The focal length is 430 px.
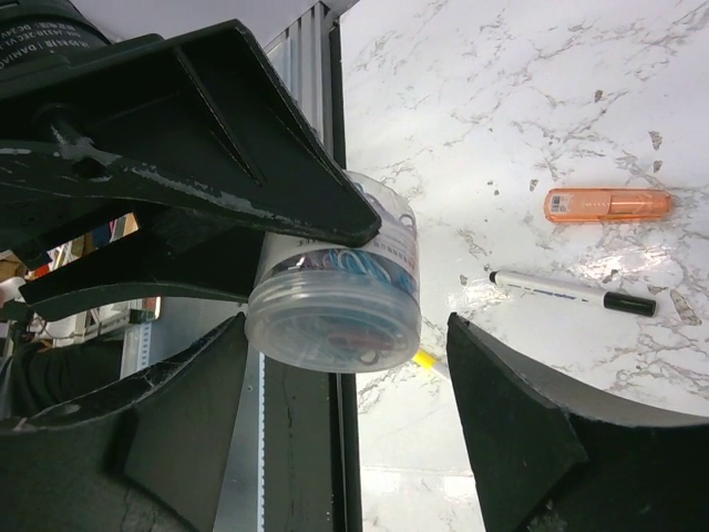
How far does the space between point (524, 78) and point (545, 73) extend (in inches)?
0.76

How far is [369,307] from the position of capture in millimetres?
129

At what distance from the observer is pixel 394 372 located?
17.24 inches

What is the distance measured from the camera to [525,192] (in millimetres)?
380

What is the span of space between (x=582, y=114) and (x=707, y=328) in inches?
7.47

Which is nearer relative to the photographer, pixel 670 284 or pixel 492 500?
pixel 492 500

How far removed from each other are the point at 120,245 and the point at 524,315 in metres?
0.306

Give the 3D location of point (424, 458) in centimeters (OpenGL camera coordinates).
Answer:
(6.7, -17.6, -39.8)

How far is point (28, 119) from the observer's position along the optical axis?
112 mm

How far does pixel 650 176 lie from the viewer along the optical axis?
1.044 ft

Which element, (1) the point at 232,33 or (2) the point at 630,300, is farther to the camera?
(2) the point at 630,300

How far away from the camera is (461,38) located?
459 mm

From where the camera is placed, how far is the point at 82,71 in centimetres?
11.4

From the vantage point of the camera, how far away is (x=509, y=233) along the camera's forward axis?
38.4 cm

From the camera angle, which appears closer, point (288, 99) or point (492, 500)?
point (492, 500)

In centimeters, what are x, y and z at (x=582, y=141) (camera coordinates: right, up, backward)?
(19.0, 10.4, -35.6)

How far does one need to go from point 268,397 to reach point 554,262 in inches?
14.81
